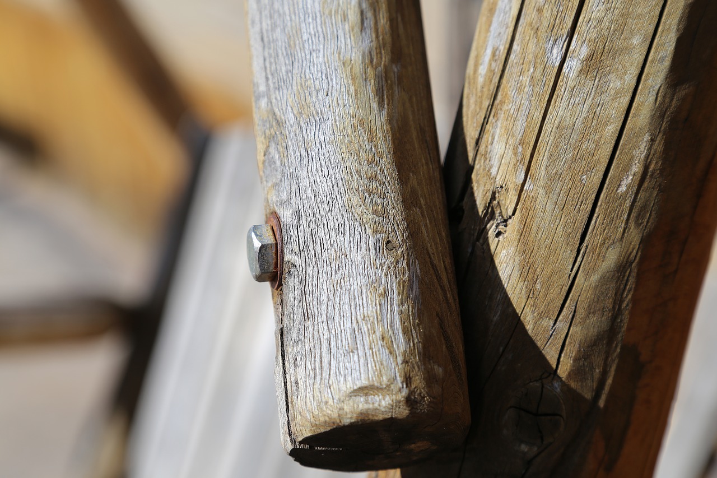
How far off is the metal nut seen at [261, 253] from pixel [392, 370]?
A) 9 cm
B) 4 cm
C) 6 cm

C)

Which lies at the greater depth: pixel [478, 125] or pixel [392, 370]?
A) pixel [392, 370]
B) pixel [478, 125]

B)

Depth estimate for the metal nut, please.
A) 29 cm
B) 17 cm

A)

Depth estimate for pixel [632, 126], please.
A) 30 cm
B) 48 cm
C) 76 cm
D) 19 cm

A)

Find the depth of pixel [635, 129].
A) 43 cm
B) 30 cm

B)

